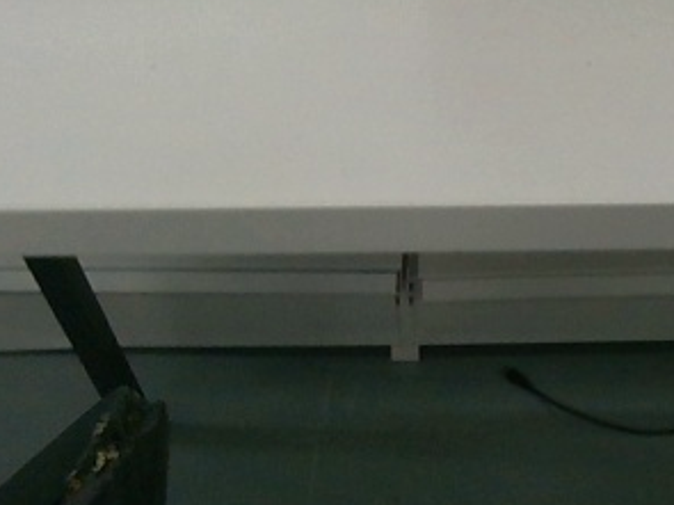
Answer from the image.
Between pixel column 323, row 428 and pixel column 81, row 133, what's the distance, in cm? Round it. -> It comes to 92 centimetres.
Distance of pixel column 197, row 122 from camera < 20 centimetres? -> No.
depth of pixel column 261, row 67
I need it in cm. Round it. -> About 42 centimetres from the camera.
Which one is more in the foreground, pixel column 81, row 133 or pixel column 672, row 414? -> The closer one is pixel column 81, row 133.
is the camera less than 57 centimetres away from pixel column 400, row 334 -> No.
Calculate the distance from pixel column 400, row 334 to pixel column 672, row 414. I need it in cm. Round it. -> My estimate is 39 centimetres.
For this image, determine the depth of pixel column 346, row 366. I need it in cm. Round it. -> Roughly 136 centimetres from the viewpoint.
